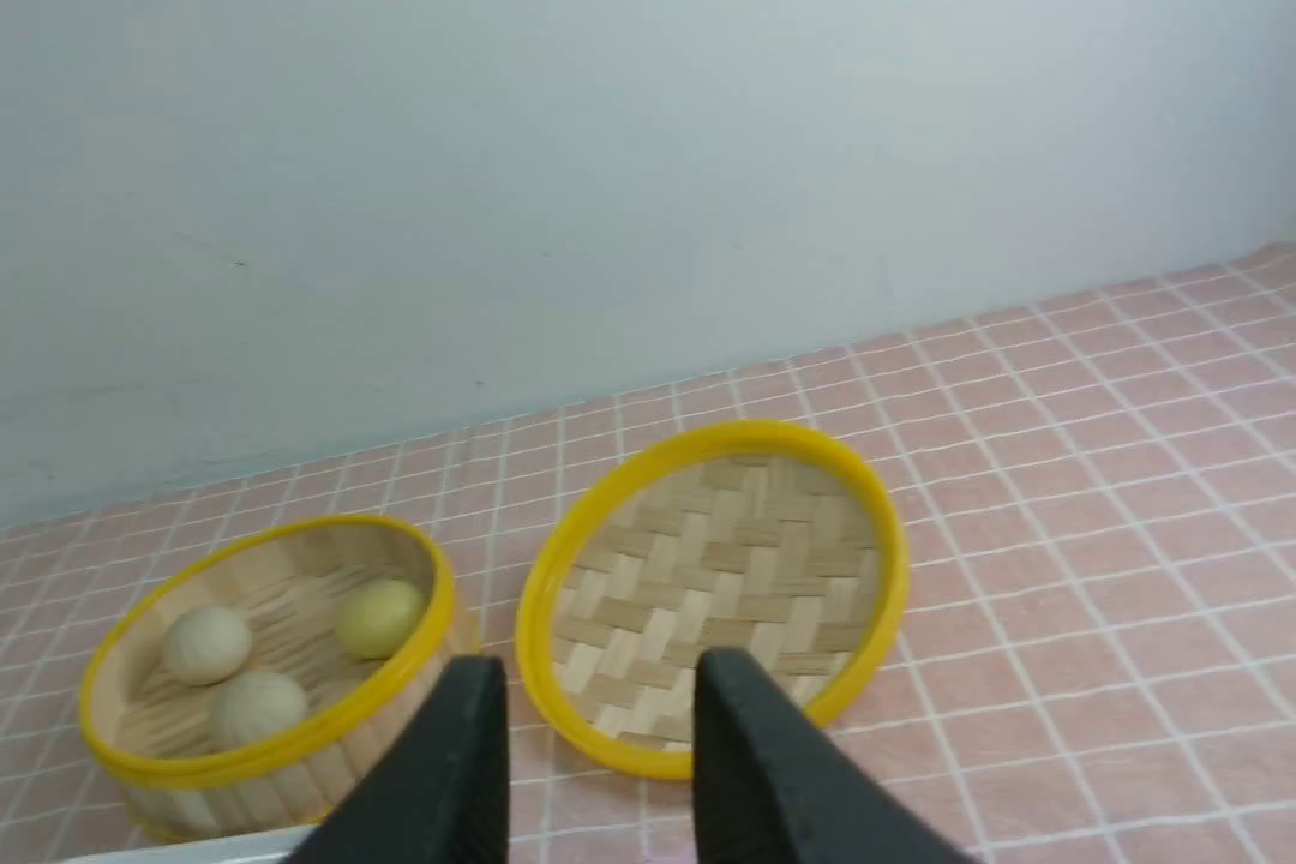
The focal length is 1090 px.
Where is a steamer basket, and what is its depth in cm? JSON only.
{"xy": [727, 547], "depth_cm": 62.9}
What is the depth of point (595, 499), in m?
0.67
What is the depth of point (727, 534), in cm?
63.4
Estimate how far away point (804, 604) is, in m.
0.57
